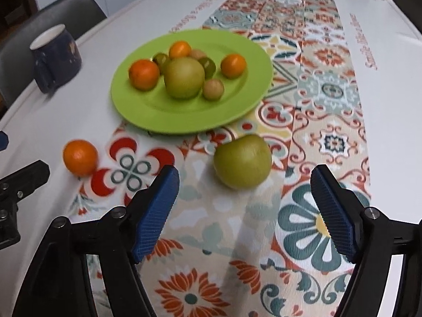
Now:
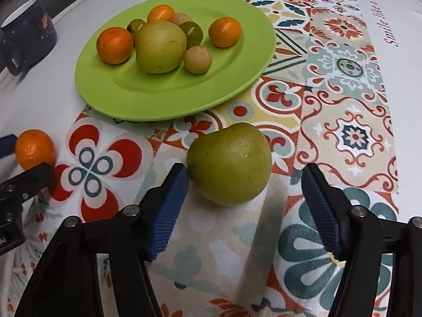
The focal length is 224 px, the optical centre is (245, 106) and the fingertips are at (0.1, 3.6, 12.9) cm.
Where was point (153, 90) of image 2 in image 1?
[179, 111]
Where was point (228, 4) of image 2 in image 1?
[233, 41]
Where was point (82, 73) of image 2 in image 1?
[118, 96]
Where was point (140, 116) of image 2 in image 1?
[170, 130]
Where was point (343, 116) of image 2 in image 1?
[325, 128]
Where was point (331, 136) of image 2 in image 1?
[315, 143]
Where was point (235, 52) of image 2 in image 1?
[241, 82]
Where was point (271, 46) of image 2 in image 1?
[269, 76]
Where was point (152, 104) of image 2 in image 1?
[181, 121]
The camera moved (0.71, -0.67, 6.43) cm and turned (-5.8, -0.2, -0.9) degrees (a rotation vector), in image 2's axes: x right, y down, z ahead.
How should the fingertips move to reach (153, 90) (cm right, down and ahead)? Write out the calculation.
Same point in image 1: (179, 111)
Lens distortion: too large to triangulate
Depth by eye ≈ 18.6 cm
Right of the camera ≈ -8.1 cm
Down from the camera ≈ -1.4 cm
From the fingertips = (right, down, depth) - fingertips = (-8.1, -1.4, 18.6) - (0.1, 3.6, 12.9) = (-8.2, -5.0, 5.7) cm
Between the fingers? no
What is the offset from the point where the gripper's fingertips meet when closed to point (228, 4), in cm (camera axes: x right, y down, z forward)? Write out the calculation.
Same point in image 1: (233, 41)
Lens distortion: too large to triangulate
Depth by eye ≈ 26.8 cm
Right of the camera ≈ -2.2 cm
Down from the camera ≈ -13.2 cm
From the fingertips = (right, down, depth) - fingertips = (-2.2, -13.2, 26.8) - (0.1, 3.6, 12.9) = (-2.3, -16.8, 13.9) cm
Between the fingers? no
